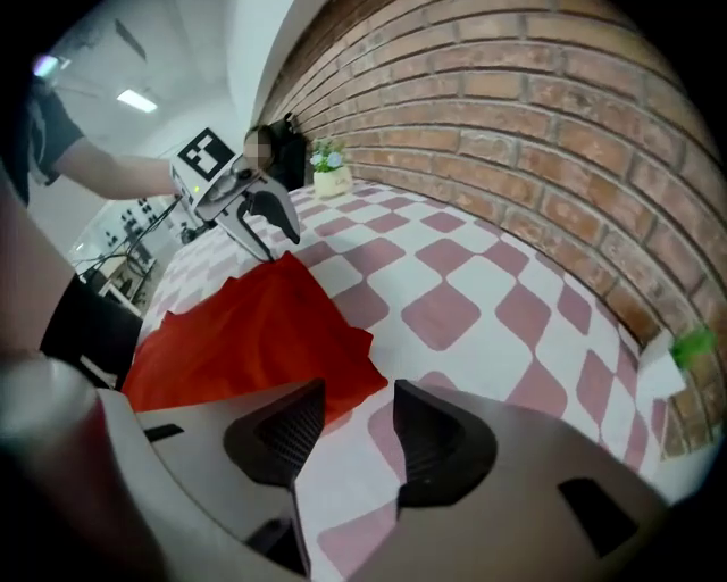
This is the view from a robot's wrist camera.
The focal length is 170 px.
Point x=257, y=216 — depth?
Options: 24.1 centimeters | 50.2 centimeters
50.2 centimeters
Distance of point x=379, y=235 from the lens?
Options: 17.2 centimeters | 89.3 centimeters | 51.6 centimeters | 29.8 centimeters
29.8 centimeters
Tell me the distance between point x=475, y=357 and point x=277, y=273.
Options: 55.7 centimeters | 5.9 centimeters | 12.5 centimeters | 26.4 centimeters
26.4 centimeters
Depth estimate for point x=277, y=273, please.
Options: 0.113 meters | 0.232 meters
0.232 meters
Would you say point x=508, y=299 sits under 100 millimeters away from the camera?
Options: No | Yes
No
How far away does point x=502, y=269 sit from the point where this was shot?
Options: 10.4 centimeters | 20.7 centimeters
20.7 centimeters
